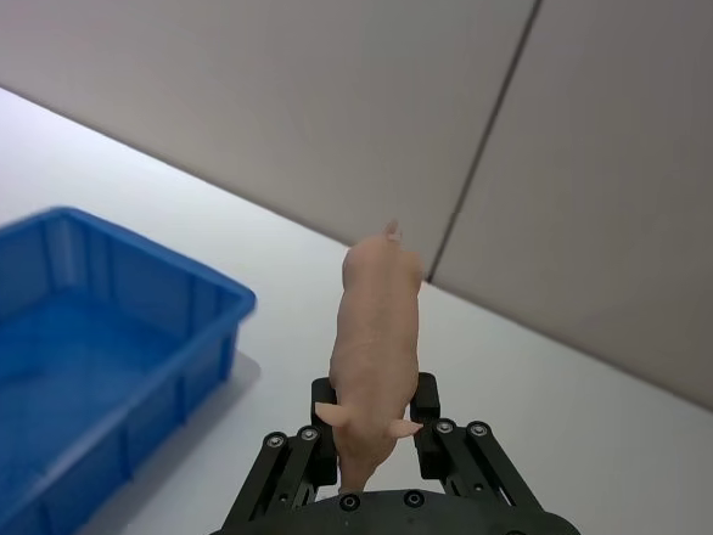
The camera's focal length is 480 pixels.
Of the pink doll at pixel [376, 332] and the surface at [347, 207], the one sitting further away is the surface at [347, 207].
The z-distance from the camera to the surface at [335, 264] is 52.4 centimetres.
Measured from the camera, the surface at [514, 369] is 44.8 centimetres away.
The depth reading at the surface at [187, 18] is 54.1 centimetres.
